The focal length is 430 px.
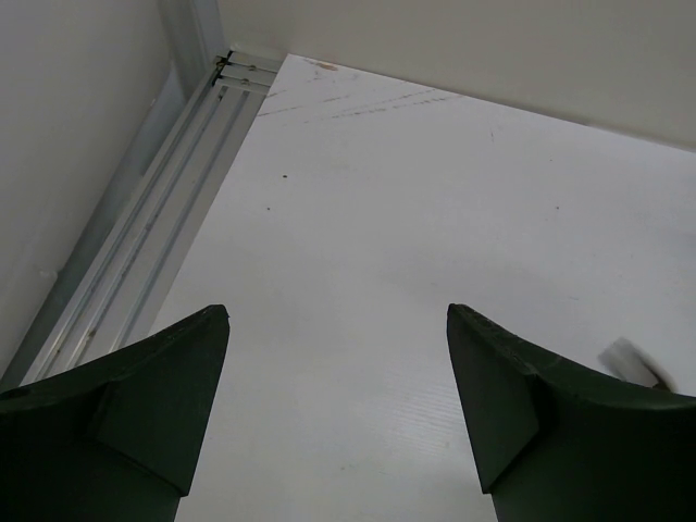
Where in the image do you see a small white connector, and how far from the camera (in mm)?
(629, 359), 413 mm

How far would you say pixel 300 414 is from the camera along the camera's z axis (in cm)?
36.0

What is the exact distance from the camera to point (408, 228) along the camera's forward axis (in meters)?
0.46

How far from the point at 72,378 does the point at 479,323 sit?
0.10 m

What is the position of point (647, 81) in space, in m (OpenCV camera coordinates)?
(0.358, -0.224, 0.508)

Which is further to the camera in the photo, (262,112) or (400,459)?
(262,112)

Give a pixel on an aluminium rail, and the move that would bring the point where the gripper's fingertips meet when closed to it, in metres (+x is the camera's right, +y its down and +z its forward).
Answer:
(131, 250), offset (-0.223, -0.033, 0.291)

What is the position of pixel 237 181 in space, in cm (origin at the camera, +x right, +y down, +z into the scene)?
(-12.6, -9.5, 47.1)

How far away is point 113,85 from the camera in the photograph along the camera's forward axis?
49.4 cm

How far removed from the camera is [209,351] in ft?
0.42

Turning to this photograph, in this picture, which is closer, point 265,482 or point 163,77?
point 265,482

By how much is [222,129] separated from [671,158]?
0.58m

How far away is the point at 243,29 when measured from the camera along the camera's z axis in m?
0.56

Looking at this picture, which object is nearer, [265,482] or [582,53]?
[265,482]

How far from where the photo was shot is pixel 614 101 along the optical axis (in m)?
0.54

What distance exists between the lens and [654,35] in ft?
1.52

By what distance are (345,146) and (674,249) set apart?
40.1cm

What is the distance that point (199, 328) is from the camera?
12.1cm

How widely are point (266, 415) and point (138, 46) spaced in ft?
1.57
